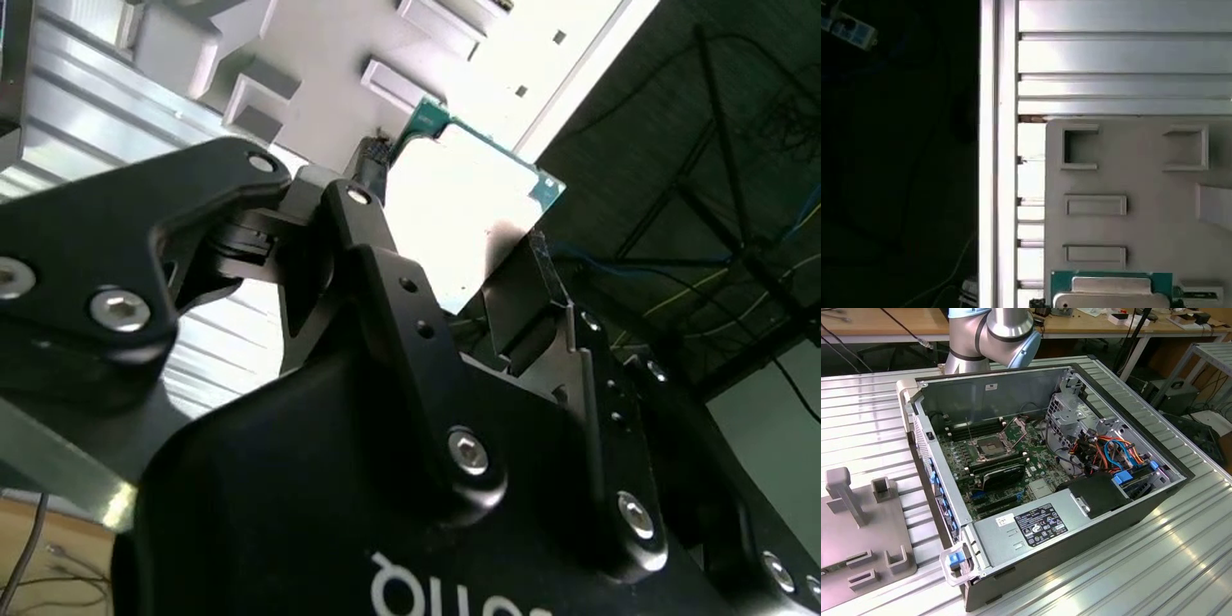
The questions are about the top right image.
Ranking point 879,192 and the grey fixture plate @ 1153,178 by distance from the camera, which comes out farther?
Point 879,192

For this image, determine the depth of the ribbed metal tabletop @ 1173,23. (Unit: feet)
Roughly 1.2 ft

distance camera point 889,167
(Unit: feet)
Roughly 4.2 ft

At what distance from the camera does point 1169,155 appear? (Unit: feet)
Roughly 1.2 ft

Distance of point 1171,279 from the lens? (Unit: feet)
Roughly 0.5 ft

From this vantage point, how far off is point 850,218? (Unit: feet)
Roughly 4.2 ft

How far away from the viewer does point 908,262 sit? (Unit: feet)
Roughly 4.2 ft

